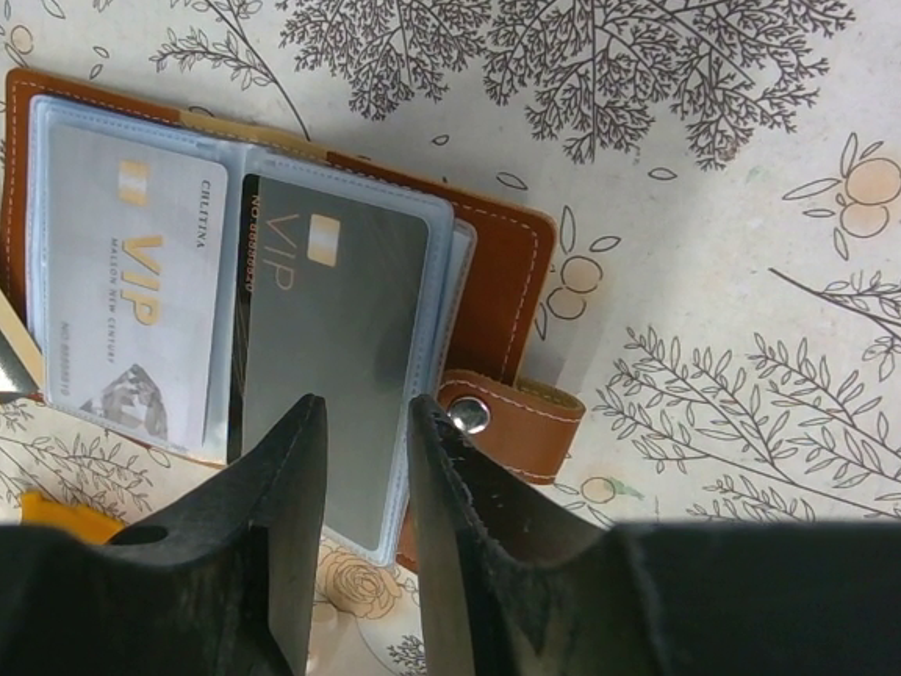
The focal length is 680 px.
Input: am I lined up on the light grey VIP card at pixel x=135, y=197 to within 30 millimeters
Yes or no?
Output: no
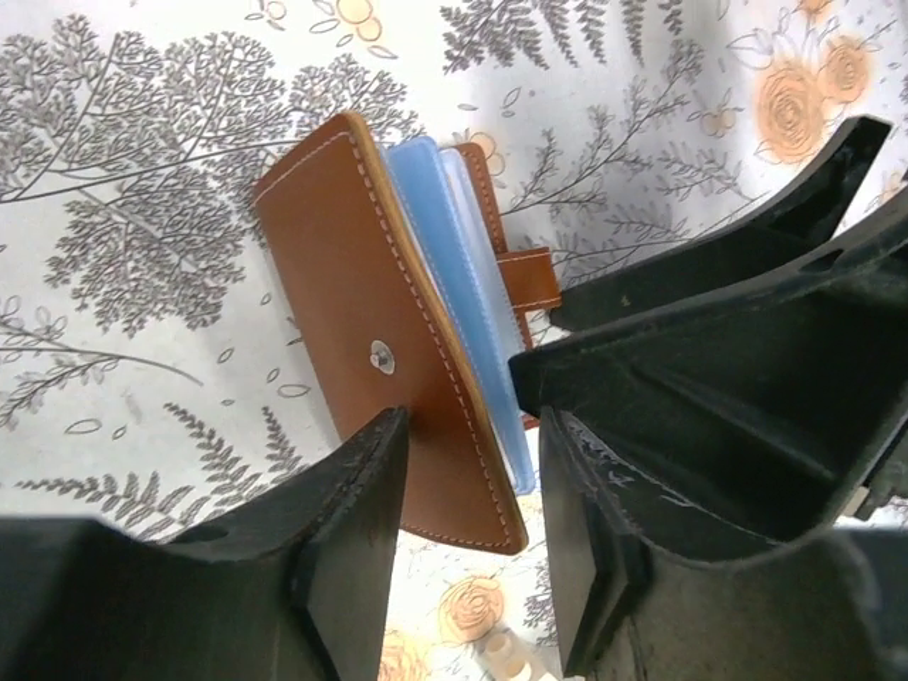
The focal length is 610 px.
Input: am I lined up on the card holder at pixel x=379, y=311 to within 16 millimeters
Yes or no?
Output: no
